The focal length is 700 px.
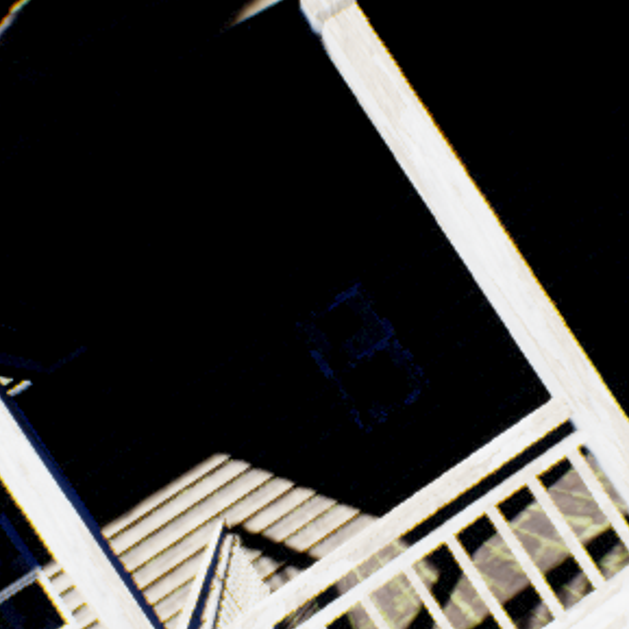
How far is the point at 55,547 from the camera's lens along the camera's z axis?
3.18 meters

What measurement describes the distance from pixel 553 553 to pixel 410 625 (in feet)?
3.79

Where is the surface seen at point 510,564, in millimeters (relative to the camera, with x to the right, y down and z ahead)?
(1389, 1793, 4736)

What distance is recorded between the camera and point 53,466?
3333mm

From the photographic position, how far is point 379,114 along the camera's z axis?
12.0 ft

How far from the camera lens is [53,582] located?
780 centimetres

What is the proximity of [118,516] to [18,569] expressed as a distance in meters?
11.2

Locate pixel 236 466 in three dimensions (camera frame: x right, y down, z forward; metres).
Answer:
(-0.93, 1.86, 8.16)

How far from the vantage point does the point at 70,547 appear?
10.5 feet

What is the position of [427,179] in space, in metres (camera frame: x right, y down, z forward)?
(0.57, -0.65, 3.59)

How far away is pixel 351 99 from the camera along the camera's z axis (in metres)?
5.54

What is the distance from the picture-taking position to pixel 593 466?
5.57 metres

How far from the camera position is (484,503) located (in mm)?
3419

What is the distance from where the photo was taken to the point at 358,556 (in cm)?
333
